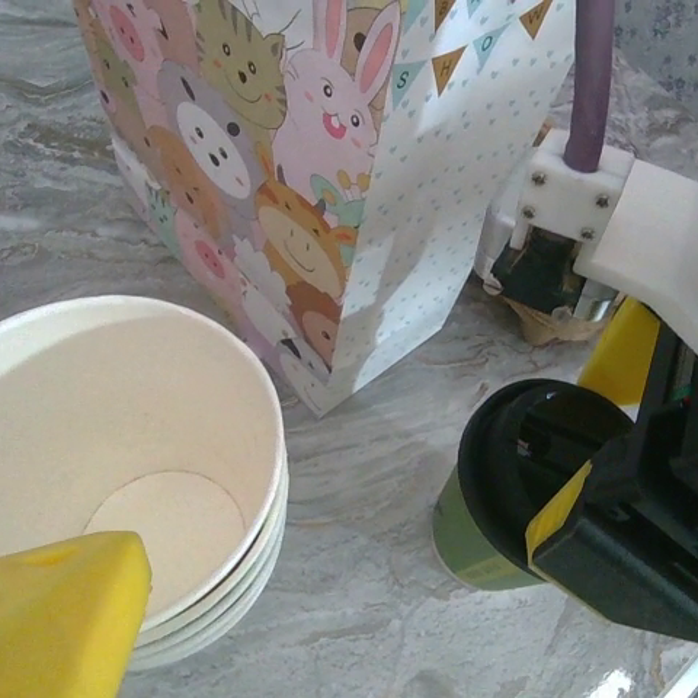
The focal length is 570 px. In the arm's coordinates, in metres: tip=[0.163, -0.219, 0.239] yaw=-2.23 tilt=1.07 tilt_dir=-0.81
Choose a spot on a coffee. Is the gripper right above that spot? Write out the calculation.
Coffee: at (470, 546)
Going straight down, the gripper lands at: (312, 681)
Offset right in the image ≈ 0.059 m
Offset up in the image ≈ 0.050 m
Image right, in the arm's axes = (cos(yaw), sin(yaw)) = (cos(-2.23), sin(-2.23)) = (-0.612, -0.790)
Image up, in the arm's axes = (-sin(yaw), cos(yaw)) = (0.790, -0.612)
Move = offset right · image right + offset up · image up = 0.059 · (-0.612, -0.790) + 0.050 · (0.790, -0.612) = (0.003, -0.077) m
New position = tip + move = (0.163, -0.219) + (0.003, -0.077) = (0.166, -0.296) m
Length of the move = √(0.003² + (-0.077)²) = 0.077 m
Lined up (within 0.02 m)? 0.077 ≥ 0.02, so no
